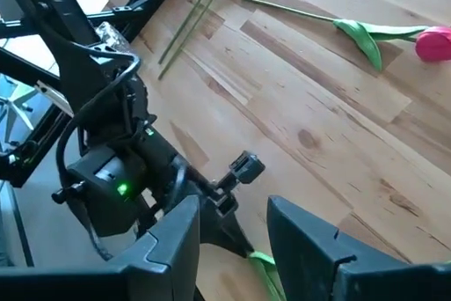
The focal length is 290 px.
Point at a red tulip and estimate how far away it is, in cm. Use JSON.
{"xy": [440, 42], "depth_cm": 30.0}
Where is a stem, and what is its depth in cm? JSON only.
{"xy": [326, 18], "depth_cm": 40.0}
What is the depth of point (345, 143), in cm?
35.0
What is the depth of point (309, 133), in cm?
37.5
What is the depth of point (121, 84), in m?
0.288
